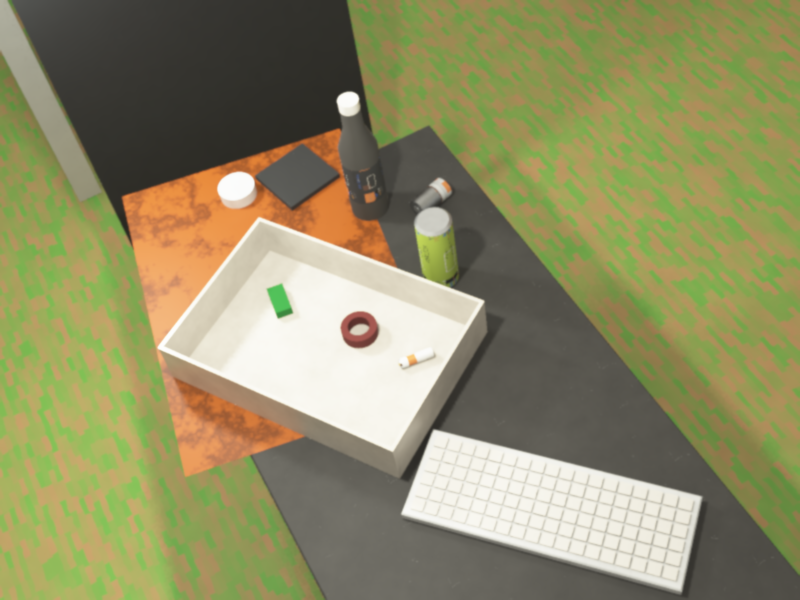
> What's the z-distance of the battery at column 416, row 358 from the camera? [meters]
1.58
> Which object has the greater depth, the spot at column 236, row 557 or the keyboard at column 555, row 510?
spot at column 236, row 557
> Distance of the can at column 437, row 246 from the lens? [meters]
1.58
